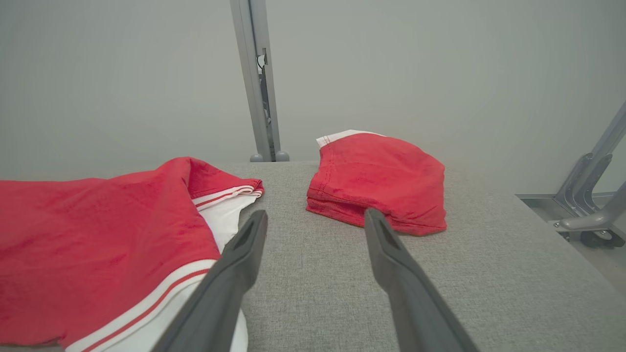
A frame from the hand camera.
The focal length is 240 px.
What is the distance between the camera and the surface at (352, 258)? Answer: 22.8 centimeters
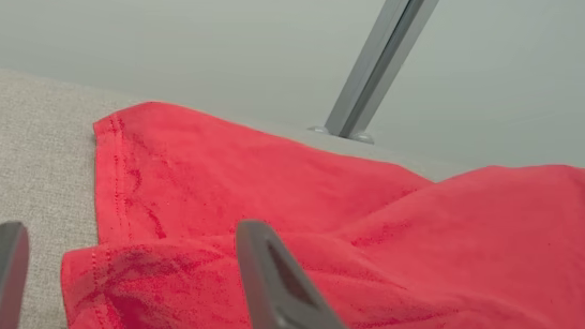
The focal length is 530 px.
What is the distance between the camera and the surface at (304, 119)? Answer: 78.3 centimeters
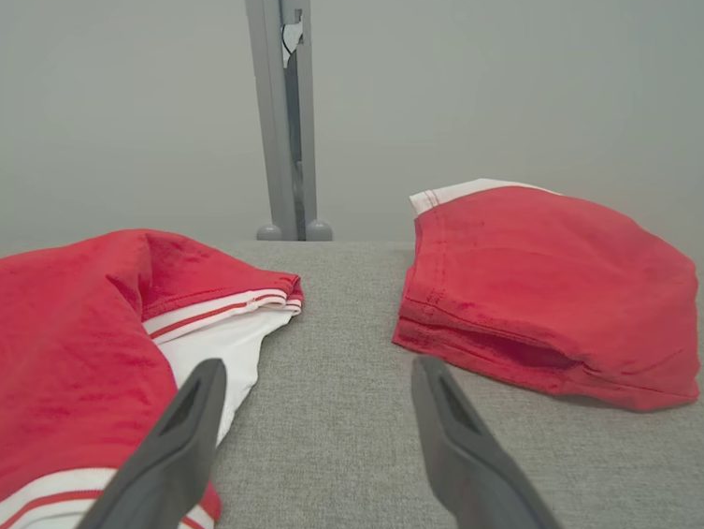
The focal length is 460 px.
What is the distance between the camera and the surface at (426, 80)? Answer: 58.4 centimeters
